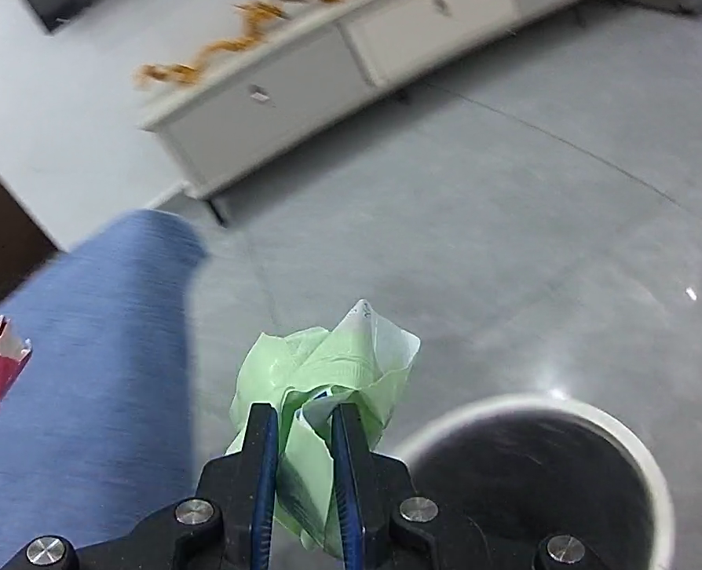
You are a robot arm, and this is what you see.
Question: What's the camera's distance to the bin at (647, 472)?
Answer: 288 millimeters

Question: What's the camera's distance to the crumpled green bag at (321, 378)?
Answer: 129 millimeters

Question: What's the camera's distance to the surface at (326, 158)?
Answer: 1484 millimeters

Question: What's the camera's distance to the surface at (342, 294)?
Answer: 1001 millimeters

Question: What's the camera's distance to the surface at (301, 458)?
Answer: 110 millimeters

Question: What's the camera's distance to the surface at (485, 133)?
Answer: 1217 millimeters

